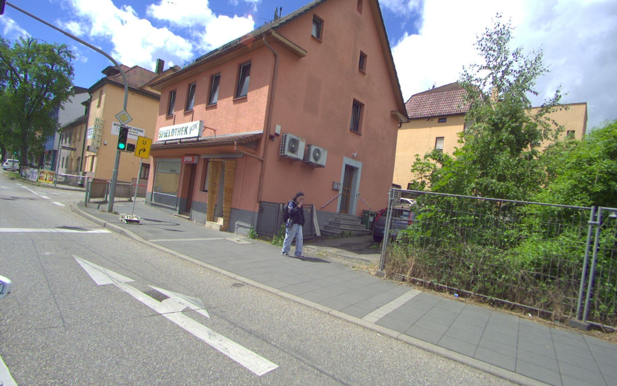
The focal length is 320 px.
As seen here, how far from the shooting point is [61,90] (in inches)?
1139

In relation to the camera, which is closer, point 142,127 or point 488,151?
point 488,151

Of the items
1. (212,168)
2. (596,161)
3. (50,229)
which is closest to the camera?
(596,161)

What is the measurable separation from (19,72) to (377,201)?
38308 millimetres

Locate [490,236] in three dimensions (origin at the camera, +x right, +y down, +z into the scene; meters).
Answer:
(4.23, 0.78, 7.43)

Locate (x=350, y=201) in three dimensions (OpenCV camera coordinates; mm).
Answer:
(1883, -24, 14698)

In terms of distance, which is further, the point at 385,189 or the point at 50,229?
the point at 385,189

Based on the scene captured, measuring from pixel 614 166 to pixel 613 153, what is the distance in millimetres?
450

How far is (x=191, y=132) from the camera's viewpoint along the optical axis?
12434 mm

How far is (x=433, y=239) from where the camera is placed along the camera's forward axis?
6.82 metres

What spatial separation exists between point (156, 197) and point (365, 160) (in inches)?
428

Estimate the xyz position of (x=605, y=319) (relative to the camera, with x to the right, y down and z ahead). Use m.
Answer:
(4.84, 1.85, 5.19)

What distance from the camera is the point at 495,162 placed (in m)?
7.93

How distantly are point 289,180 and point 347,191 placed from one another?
12.8ft

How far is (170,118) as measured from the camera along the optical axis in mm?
16227

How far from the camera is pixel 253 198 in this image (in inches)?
419

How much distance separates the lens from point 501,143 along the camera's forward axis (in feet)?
27.0

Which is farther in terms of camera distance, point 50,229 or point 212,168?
point 212,168

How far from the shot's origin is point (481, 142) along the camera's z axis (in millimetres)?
9067

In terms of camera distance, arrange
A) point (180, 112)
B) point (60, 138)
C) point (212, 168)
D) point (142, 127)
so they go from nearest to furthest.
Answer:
point (212, 168)
point (180, 112)
point (142, 127)
point (60, 138)

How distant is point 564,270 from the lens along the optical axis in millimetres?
5530

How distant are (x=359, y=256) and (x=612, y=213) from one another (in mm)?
5509

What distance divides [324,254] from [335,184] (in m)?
5.06
